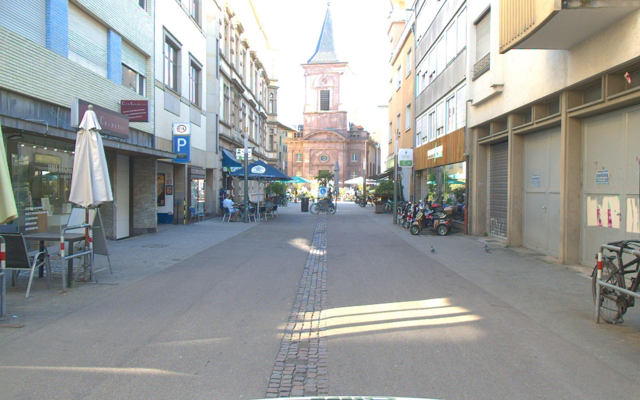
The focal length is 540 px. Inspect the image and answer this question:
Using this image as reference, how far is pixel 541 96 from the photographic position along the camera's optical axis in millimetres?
12955

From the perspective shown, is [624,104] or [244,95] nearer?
[624,104]

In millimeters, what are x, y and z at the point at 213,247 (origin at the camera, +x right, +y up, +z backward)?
(-3078, -1328, -14858)

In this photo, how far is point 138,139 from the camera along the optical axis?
697 inches

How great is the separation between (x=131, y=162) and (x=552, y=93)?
13.8 meters

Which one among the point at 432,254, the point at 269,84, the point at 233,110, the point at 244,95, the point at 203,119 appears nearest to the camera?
the point at 432,254

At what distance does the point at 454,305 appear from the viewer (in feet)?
25.0

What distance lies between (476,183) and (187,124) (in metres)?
11.5

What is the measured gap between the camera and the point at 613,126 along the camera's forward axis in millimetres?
10718

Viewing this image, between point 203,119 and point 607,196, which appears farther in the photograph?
point 203,119

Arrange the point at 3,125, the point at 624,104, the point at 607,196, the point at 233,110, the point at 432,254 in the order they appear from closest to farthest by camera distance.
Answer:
the point at 3,125, the point at 624,104, the point at 607,196, the point at 432,254, the point at 233,110

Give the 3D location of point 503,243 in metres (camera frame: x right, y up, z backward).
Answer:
(5.34, -1.33, -16.12)

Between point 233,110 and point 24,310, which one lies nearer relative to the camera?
point 24,310

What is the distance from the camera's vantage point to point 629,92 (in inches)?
370

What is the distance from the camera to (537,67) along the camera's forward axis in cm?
1326

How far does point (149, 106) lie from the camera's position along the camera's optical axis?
1578 cm

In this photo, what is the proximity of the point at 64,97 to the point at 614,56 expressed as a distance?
11544mm

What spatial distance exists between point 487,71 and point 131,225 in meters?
12.9

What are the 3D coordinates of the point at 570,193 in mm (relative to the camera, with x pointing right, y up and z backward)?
(5395, 69, -11858)

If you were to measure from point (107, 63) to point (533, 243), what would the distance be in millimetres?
12875

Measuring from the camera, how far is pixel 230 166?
105 feet

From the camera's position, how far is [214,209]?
97.9ft

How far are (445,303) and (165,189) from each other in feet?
61.1
